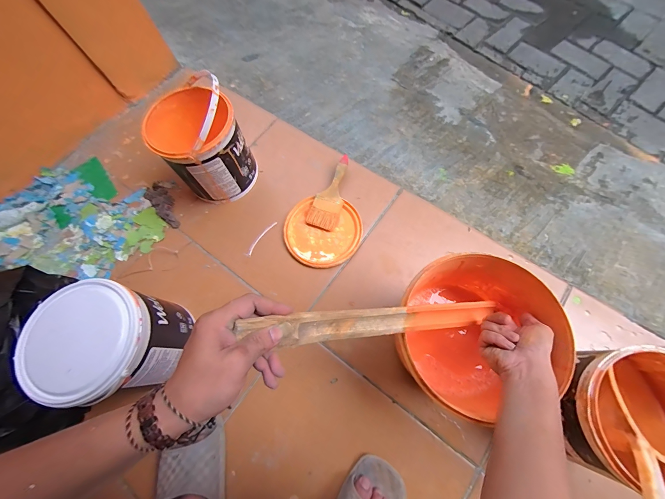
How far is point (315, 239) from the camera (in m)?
0.639
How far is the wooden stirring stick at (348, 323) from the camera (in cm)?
36.3
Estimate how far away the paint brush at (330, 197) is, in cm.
66.8
